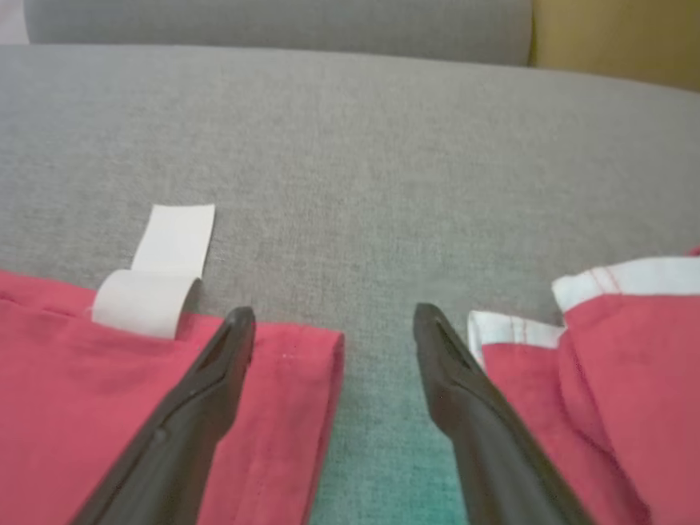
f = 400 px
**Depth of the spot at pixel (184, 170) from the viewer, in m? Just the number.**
0.171

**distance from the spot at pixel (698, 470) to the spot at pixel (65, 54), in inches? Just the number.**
13.4

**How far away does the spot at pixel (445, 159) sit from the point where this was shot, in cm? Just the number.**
19.1

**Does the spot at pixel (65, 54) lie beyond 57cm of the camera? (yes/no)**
no

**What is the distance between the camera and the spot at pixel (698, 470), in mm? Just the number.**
91

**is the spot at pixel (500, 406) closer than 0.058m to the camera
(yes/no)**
no

